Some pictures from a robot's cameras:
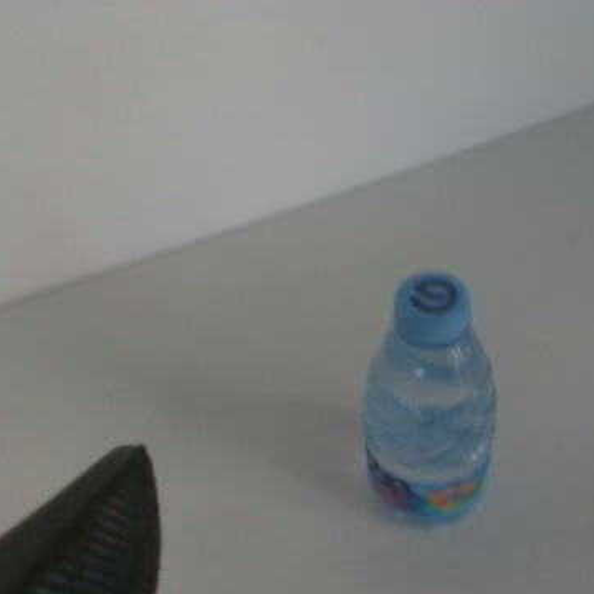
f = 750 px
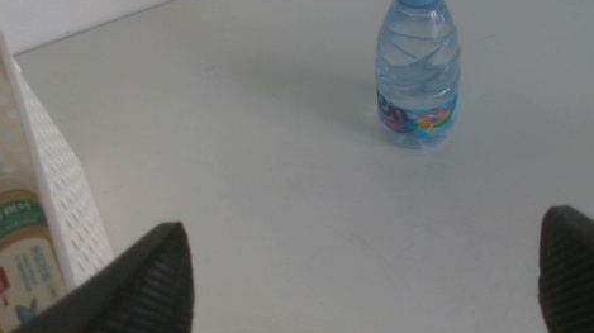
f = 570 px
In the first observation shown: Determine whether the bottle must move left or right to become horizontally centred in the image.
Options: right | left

left

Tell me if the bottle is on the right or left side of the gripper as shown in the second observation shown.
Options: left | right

right

